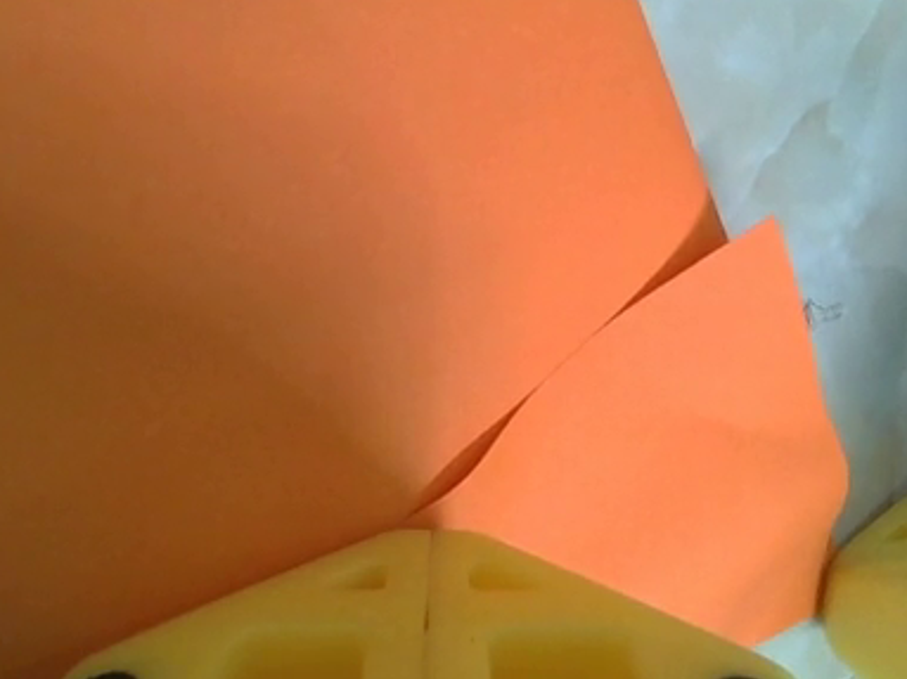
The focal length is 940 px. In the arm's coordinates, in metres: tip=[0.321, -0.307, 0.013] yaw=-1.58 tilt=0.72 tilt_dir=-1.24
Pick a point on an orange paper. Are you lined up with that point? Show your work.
Orange paper: pixel (178, 124)
Spot straight below the gripper: (426, 577)
Gap right in the image ~ -0.024 m
Gap up in the image ~ 0.047 m
Image right, in the arm's axes = (cos(yaw), sin(yaw)) = (cos(-1.58), sin(-1.58)) = (-0.009, -1.000)
Image up, in the arm's axes = (-sin(yaw), cos(yaw)) = (1.000, -0.009)
Move = gap right * image right + gap up * image up = -0.024 * (-0.009, -1.000) + 0.047 * (1.000, -0.009) = (0.047, 0.024) m
Goal = tip + move = (0.321, -0.307) + (0.047, 0.024) = (0.368, -0.283) m
Distance to move = sqrt(0.047**2 + 0.024**2) = 0.053 m
Lined up (within 0.02 m)? 0.053 >= 0.02, so no
